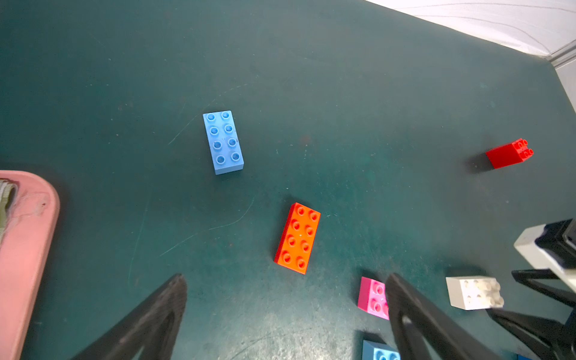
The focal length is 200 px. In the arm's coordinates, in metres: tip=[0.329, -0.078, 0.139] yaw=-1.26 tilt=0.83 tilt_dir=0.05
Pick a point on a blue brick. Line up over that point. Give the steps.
Blue brick: at (226, 158)
Spot straight below the gripper: (253, 267)
Offset right in the picture: about -0.035 m
Offset up in the picture: about 0.105 m
Picture right, in the arm's axes = (cos(yaw), sin(yaw)) = (cos(-1.26), sin(-1.26)) = (0.306, -0.952)
Picture up, in the arm's axes = (-sin(yaw), cos(yaw)) = (0.952, 0.306)
Move = offset right * picture right + offset up * picture up = -0.035 * (0.306, -0.952) + 0.105 * (0.952, 0.306) = (0.089, 0.065) m
New position = tip + move = (0.329, -0.078) + (0.089, 0.065) = (0.418, -0.013) m
Length of the move = sqrt(0.089^2 + 0.065^2) = 0.110 m
Lined up before moving (within 0.02 m)? 0.110 >= 0.02, so no
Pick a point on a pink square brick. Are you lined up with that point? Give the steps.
Pink square brick: at (373, 303)
Spot straight below the gripper: (253, 267)
Offset right in the picture: about 0.125 m
Offset up in the picture: about -0.035 m
Picture right, in the arm's axes = (cos(yaw), sin(yaw)) = (cos(-1.26), sin(-1.26)) = (0.306, -0.952)
Picture up, in the arm's axes = (-sin(yaw), cos(yaw)) = (0.952, 0.306)
Move = offset right * picture right + offset up * picture up = 0.125 * (0.306, -0.952) + (-0.035) * (0.952, 0.306) = (0.005, -0.130) m
New position = tip + move = (0.329, -0.078) + (0.005, -0.130) = (0.334, -0.208) m
Length of the move = sqrt(0.005^2 + (-0.130)^2) = 0.130 m
Lined up (within 0.02 m)? 0.130 >= 0.02, so no
